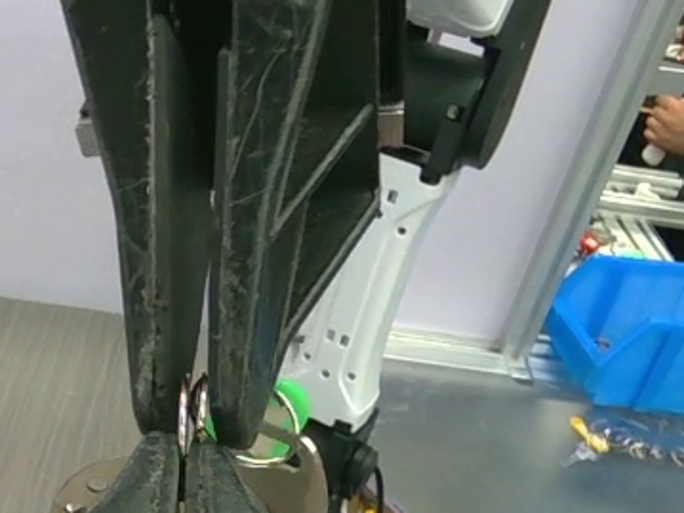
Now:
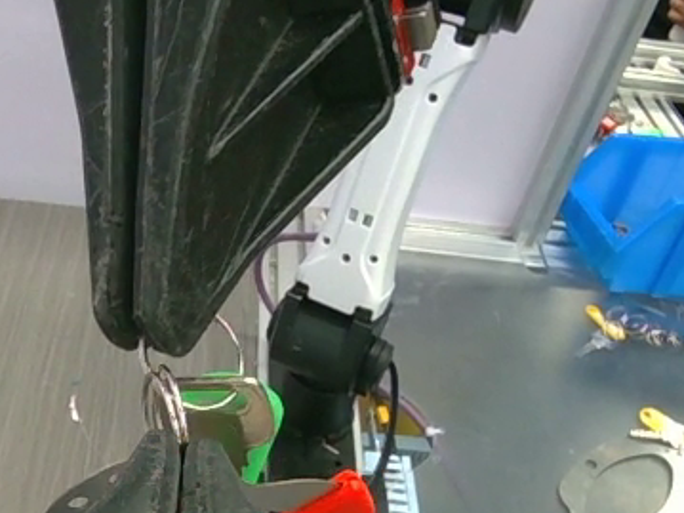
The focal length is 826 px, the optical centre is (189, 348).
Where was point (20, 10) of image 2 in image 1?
[35, 126]
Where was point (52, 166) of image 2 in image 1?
[59, 269]
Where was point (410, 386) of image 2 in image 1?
[397, 492]
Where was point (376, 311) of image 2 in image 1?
[355, 424]
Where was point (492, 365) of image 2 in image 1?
[479, 473]
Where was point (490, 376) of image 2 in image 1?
[477, 484]
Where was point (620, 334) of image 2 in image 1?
[603, 446]
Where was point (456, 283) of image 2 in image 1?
[444, 392]
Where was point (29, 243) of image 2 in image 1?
[33, 341]
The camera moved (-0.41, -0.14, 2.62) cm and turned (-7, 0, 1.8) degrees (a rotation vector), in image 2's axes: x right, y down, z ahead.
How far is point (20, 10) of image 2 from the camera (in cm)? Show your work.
Same point in image 1: (35, 126)
Lens distortion: small
Without the rotation = (35, 126) rotated by (7, 0, -1.8) degrees = (20, 19)
Parallax in y = 19 - 10 = 9 px, too small to triangulate
Depth by eye ≈ 77.6 cm
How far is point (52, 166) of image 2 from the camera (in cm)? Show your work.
Same point in image 1: (59, 269)
Lens distortion: small
Without the rotation = (59, 269) rotated by (7, 0, -1.8) degrees = (52, 170)
Parallax in y = 170 - 166 = 4 px, too small to triangulate
Depth by eye ≈ 89.0 cm
